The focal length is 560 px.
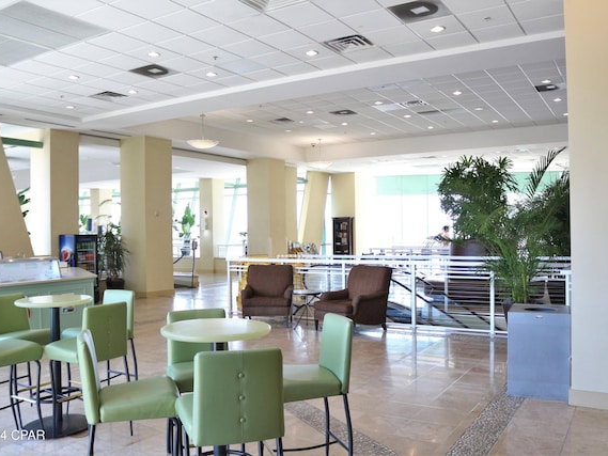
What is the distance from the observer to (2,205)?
35.2 ft

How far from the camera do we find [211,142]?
37.1 feet

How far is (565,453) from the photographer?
3606 millimetres

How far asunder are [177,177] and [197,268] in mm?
3515

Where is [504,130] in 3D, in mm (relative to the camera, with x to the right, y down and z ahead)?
(5372, -2600, 14991)

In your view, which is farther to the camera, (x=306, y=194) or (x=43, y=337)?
(x=306, y=194)

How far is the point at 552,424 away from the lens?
4.13m

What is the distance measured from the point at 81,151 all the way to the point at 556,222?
39.7ft

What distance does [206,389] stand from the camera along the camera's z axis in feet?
8.37

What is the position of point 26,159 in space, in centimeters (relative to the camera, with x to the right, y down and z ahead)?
(-772, -190, 1572)

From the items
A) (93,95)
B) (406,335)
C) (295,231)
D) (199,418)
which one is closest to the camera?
(199,418)

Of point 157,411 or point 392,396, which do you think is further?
point 392,396

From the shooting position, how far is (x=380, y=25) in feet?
20.6

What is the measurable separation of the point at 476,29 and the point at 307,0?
2.08m

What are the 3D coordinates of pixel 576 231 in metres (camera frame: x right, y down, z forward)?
(2.22, 0.03, 4.57)

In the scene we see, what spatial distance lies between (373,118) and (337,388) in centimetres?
1051

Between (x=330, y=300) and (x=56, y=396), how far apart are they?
172 inches

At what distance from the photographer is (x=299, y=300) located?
1047 cm

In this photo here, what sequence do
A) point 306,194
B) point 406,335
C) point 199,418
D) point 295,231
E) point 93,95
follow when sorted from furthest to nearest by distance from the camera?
point 306,194, point 295,231, point 93,95, point 406,335, point 199,418

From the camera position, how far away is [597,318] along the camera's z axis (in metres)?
4.47

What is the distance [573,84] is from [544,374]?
2433mm

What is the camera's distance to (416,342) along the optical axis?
7224mm

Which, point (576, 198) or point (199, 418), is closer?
point (199, 418)
